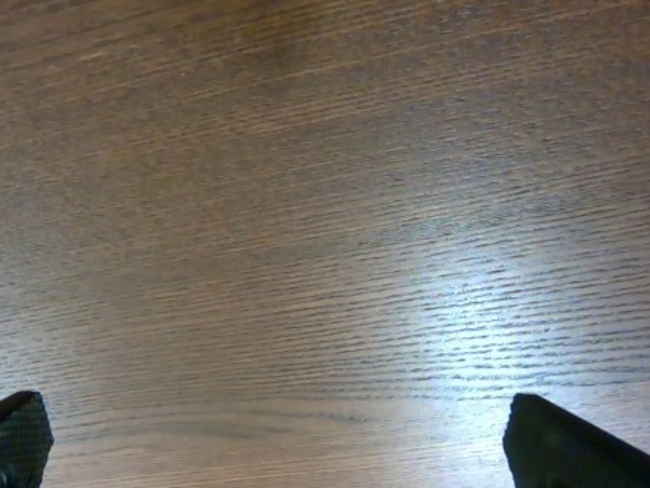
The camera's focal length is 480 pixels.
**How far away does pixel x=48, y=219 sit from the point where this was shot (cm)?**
16 centimeters, roughly.

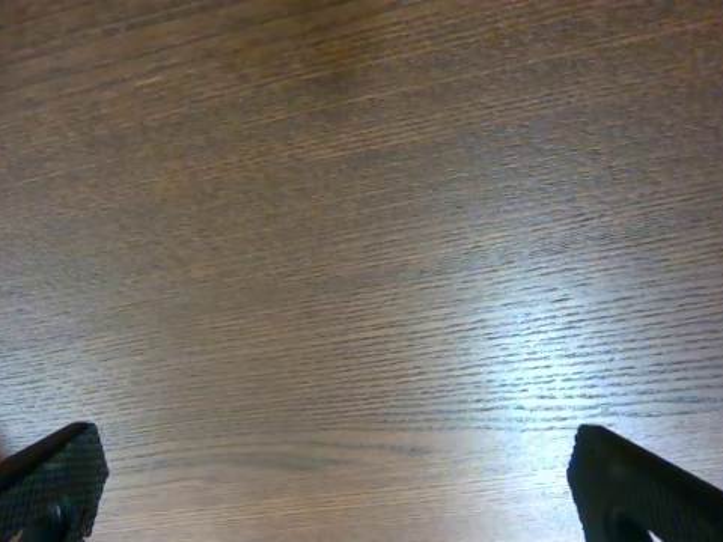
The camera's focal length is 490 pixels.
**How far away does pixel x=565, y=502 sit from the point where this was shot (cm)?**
23 centimeters, roughly.

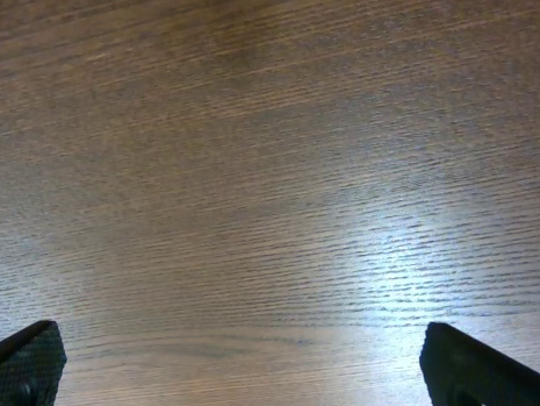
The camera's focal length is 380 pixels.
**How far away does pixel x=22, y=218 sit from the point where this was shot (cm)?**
17 centimeters, roughly.

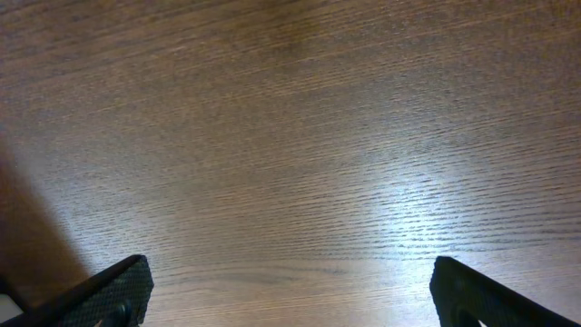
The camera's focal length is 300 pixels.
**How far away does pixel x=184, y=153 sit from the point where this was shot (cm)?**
17 centimeters, roughly.

